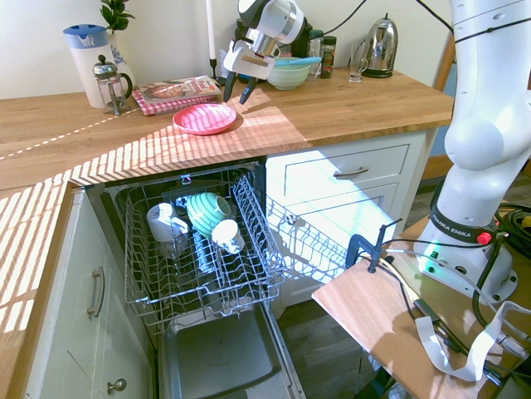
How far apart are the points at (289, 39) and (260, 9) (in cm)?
12.2
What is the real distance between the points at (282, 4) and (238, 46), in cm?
16.1
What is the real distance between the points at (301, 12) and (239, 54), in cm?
19.6
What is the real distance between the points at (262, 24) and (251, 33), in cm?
11.9
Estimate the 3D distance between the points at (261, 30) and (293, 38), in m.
0.089
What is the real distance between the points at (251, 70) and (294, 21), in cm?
20.6
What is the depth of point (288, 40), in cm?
87.5
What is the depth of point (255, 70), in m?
1.005
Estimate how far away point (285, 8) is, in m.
0.816
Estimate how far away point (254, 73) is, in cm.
101.2
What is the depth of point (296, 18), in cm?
83.7
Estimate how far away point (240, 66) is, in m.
0.945
